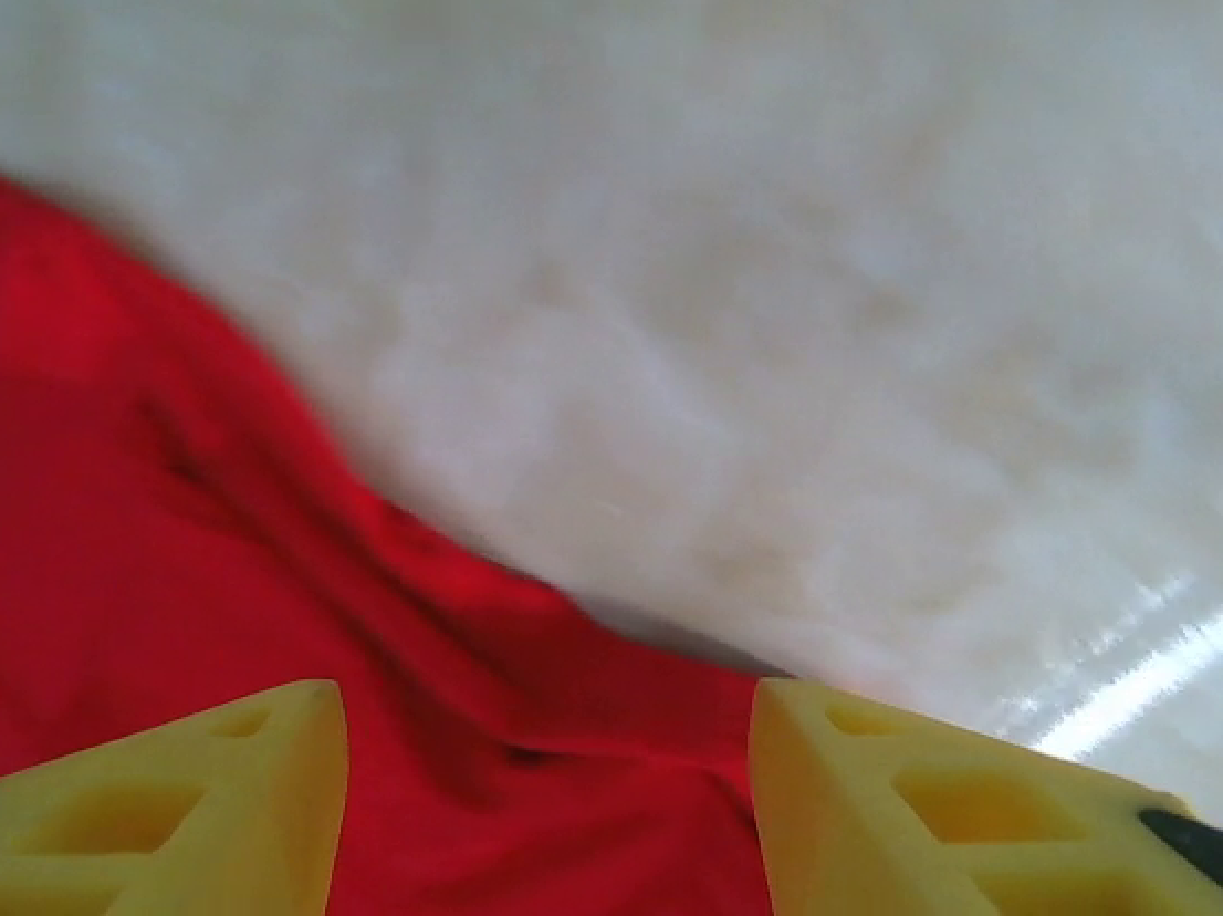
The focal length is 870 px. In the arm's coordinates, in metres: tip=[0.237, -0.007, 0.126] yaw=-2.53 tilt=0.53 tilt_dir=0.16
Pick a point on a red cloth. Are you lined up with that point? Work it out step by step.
Red cloth: at (127, 538)
Spot straight below the gripper: (789, 445)
Offset right in the picture ≈ -0.221 m
Offset up in the picture ≈ -0.060 m
Picture right, in the arm's axes = (cos(yaw), sin(yaw)) = (cos(-2.53), sin(-2.53)) = (-0.819, -0.574)
Picture up, in the arm's axes = (-sin(yaw), cos(yaw)) = (0.574, -0.819)
Move = offset right · picture right + offset up · picture up = -0.221 · (-0.819, -0.574) + (-0.060) · (0.574, -0.819) = (0.147, 0.176) m
Target = tip + move = (0.237, -0.007) + (0.147, 0.176) = (0.384, 0.169) m
Length of the move = √(0.147² + 0.176²) = 0.229 m
Lined up (within 0.02 m)? 0.229 ≥ 0.02, so no
